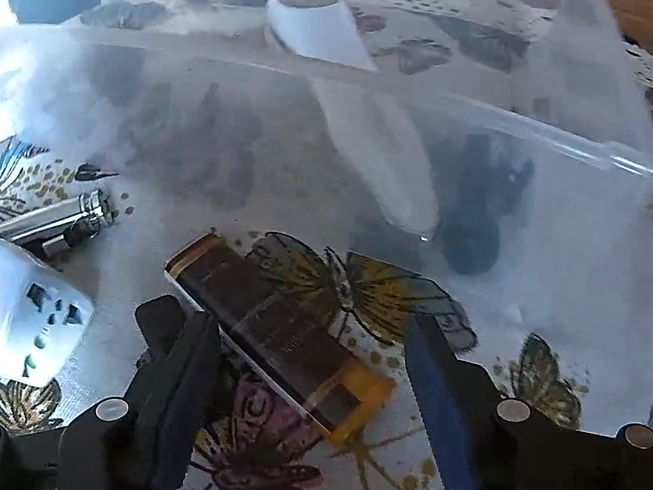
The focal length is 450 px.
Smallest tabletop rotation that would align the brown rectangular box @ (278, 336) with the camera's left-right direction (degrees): 43
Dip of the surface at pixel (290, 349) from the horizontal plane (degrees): 13
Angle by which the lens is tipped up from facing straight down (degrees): 34
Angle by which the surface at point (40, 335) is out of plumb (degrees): 7
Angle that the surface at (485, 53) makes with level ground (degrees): 0
